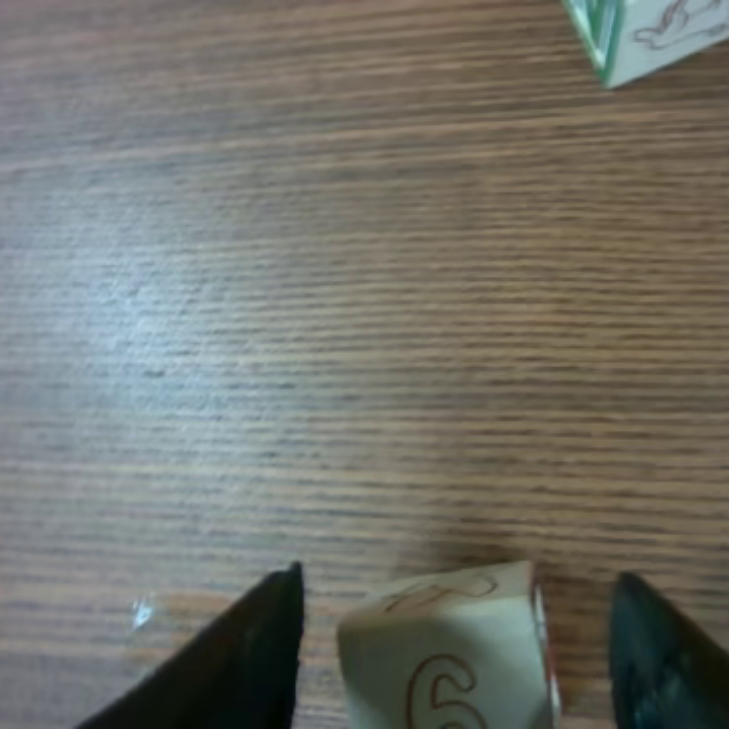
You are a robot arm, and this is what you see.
Q: Fingertips to the cube at pixel (x=446, y=659), what's the distance?
A: 8mm
